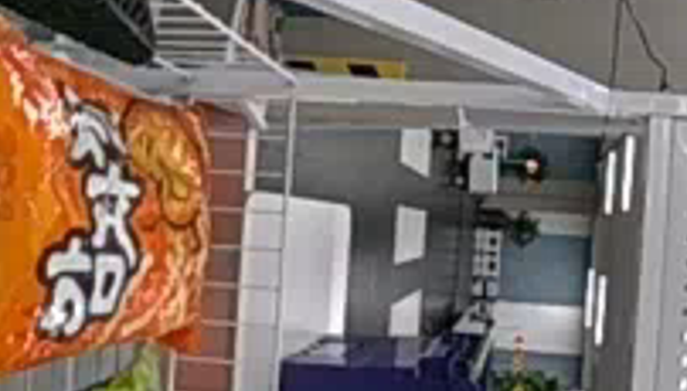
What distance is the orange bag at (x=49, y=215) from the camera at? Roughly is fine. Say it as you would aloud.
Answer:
Thirty-four centimetres
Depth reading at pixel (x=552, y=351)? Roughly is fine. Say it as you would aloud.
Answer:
Seven hundred forty-six centimetres
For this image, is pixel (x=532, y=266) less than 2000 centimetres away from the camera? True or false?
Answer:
True
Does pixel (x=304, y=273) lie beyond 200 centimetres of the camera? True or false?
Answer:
False
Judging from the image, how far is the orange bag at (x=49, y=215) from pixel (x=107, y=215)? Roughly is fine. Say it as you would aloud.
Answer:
Four centimetres
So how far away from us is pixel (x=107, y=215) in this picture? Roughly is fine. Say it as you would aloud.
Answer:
Thirty-eight centimetres
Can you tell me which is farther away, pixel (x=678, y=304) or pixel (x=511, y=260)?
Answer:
Pixel (x=511, y=260)
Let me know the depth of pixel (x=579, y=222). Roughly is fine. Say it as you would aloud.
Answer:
Seven hundred fifty-three centimetres
